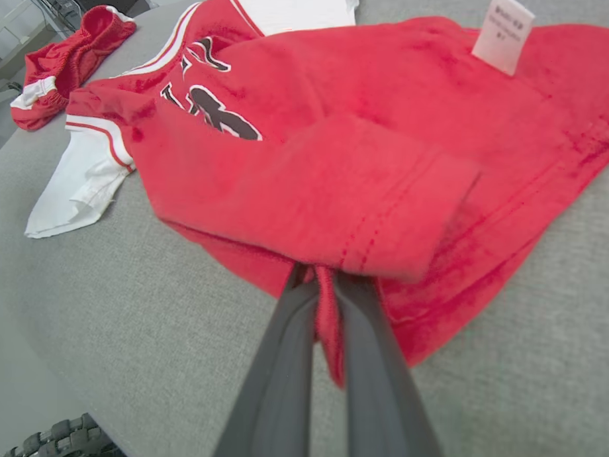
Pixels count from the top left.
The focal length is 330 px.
Q: Distance, pixel (x=7, y=39) to the garment at (x=341, y=152)? Roughly is fine.
A: approx. 350 centimetres
Q: Report the point-to-point distance between pixel (x=573, y=13) and pixel (x=559, y=267). Roughly is fine.
A: approx. 17 centimetres
Q: How far back from the lens is the garment at (x=341, y=152)? Roughly is fine.
A: approx. 11 centimetres
Q: Judging by depth only, is pixel (x=509, y=50) nearer to the viewer than pixel (x=573, y=13)? (yes/no)
A: yes
Q: in the picture how much farther away pixel (x=226, y=326) is than pixel (x=559, y=267)
Roughly is fine.
A: approx. 6 centimetres
Q: How much distance separates the camera from pixel (x=332, y=147)? Roughly is fine.
A: approx. 11 centimetres
Q: In this photo, does pixel (x=606, y=234) lie less than 20 centimetres from the point the shot was taken from? (yes/no)
A: yes
Q: Pixel (x=606, y=234) from pixel (x=332, y=147), distance? Roughly is fine.
A: approx. 11 centimetres
